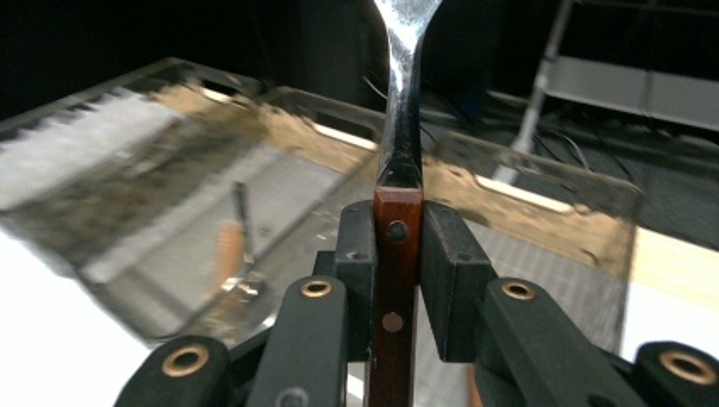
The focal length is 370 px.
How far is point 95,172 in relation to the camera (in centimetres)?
42.4

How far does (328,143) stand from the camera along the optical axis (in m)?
0.417

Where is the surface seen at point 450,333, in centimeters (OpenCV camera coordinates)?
(1.8, 2.6, 7.3)

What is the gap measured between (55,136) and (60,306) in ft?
0.681

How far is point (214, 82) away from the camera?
0.459 m

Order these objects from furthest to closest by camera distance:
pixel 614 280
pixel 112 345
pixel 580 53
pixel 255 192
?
pixel 580 53
pixel 255 192
pixel 112 345
pixel 614 280

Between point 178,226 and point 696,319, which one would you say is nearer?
point 696,319

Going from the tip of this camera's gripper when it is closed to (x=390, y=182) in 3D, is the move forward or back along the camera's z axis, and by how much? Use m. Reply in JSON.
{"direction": "back", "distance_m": 0.021}

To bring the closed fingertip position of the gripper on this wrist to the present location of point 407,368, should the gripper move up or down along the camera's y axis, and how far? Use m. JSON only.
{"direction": "down", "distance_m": 0.035}

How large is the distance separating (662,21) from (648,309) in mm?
1587

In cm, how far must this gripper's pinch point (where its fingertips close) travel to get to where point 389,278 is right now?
2.4

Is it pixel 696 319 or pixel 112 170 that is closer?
pixel 696 319

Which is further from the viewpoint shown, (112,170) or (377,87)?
(377,87)

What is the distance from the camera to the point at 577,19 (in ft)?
4.717

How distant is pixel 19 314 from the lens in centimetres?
28.7

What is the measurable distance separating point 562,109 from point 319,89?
117.7 centimetres

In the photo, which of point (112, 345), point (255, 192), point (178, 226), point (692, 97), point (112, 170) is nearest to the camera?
point (112, 345)

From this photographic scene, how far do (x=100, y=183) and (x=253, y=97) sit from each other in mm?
194

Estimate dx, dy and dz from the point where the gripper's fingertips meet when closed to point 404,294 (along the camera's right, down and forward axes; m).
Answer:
(0.002, 0.016, -0.021)

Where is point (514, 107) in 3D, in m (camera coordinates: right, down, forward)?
(0.782, -0.483, 1.850)

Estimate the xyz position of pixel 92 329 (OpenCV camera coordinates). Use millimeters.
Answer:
(-200, 95, 274)

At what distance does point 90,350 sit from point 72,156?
25.8 centimetres

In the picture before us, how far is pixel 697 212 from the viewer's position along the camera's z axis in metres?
1.311

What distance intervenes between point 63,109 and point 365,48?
1217 mm

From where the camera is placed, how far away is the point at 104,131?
43.5 cm

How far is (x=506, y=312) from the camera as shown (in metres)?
0.061

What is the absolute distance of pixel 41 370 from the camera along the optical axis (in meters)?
0.252
